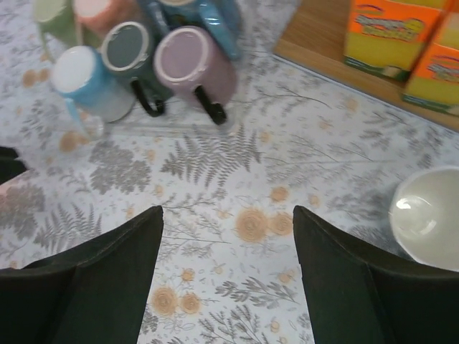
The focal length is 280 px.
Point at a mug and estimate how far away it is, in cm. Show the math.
Location: (191, 66)
Opposite edges: (163, 40), (231, 96)
Span in pixels = sqrt((231 - 163)^2 + (96 - 40)^2) = 88 px
Actual span: about 11.5 cm
Depth = focal length * actual span / span in pixels = 280 * 11.5 / 88 = 36.6 cm
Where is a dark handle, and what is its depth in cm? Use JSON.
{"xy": [214, 109], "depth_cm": 35.7}
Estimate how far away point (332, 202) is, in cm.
35.0
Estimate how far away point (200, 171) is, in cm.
41.3
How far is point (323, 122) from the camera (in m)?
0.365
